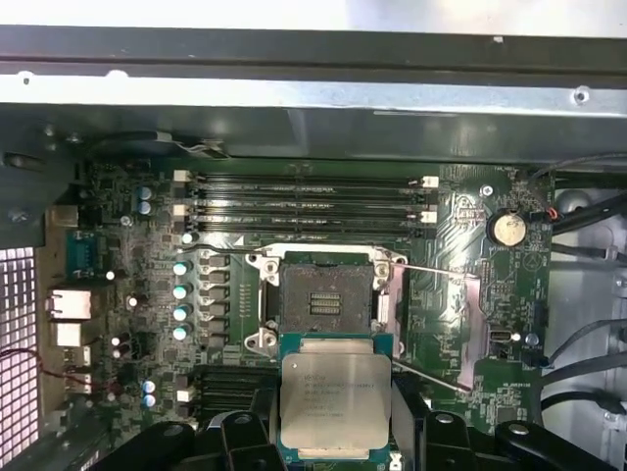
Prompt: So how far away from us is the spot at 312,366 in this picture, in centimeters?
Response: 15.3 cm

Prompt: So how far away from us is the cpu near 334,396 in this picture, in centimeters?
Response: 15.2 cm

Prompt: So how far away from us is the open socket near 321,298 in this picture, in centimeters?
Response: 24.9 cm

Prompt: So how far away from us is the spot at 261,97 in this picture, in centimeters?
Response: 9.7 cm

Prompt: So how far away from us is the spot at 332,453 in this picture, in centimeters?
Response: 15.5 cm

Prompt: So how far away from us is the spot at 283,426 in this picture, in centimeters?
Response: 15.2 cm

